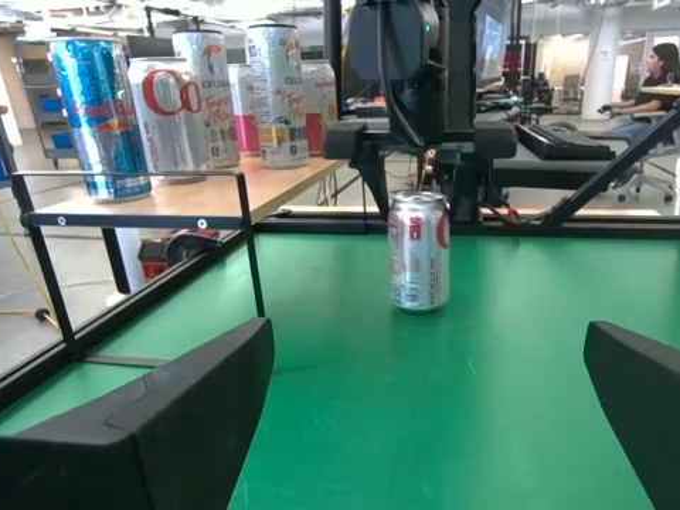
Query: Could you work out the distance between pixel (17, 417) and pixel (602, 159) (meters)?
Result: Straight line: 1.058 meters.
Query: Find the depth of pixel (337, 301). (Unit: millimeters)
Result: It's roughly 537 millimeters from the lens.
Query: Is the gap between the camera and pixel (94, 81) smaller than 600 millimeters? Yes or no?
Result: Yes.
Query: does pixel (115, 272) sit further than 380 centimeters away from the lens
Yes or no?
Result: No.
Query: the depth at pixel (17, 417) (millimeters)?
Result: Roughly 390 millimeters from the viewpoint.
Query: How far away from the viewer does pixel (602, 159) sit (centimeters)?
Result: I'd estimate 94.9 centimeters.
